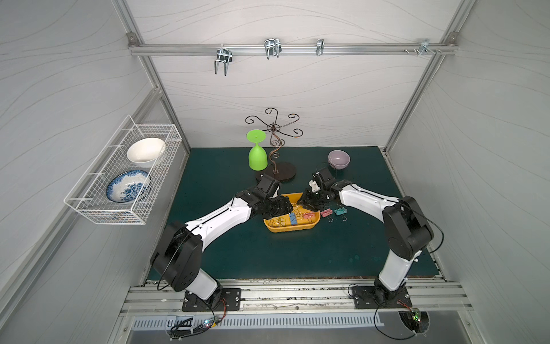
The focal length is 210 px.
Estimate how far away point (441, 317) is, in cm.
72.3
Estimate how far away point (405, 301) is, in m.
0.744
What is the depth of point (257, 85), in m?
0.966
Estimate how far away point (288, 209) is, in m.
0.766
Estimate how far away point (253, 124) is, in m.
0.889
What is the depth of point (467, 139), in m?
0.751
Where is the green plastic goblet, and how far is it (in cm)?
(258, 159), 88.5 cm
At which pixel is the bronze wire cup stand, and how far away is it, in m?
(276, 141), 0.948 m
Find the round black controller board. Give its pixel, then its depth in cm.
(418, 321), 72.3 cm
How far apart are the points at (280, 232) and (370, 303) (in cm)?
41.5
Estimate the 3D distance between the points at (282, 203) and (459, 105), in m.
0.765
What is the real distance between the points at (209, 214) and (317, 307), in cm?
53.1
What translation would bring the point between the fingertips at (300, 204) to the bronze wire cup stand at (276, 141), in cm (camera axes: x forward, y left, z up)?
1.6, 10.3, 28.2
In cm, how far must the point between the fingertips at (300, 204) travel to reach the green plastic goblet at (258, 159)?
27.0
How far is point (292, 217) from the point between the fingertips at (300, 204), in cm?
7.1
